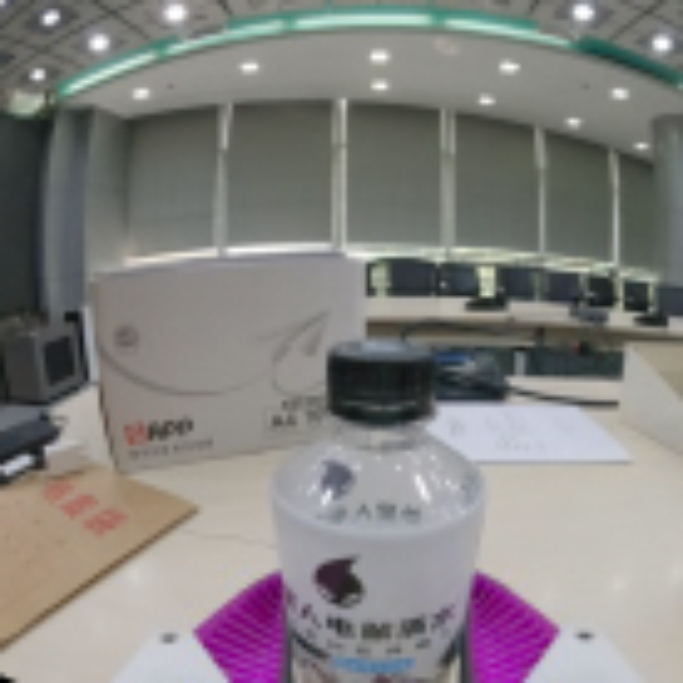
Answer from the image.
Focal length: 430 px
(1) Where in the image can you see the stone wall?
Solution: This image doesn't seem to have a stone wall in it.
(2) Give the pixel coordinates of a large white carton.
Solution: (220, 353)
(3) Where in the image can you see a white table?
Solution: (616, 522)
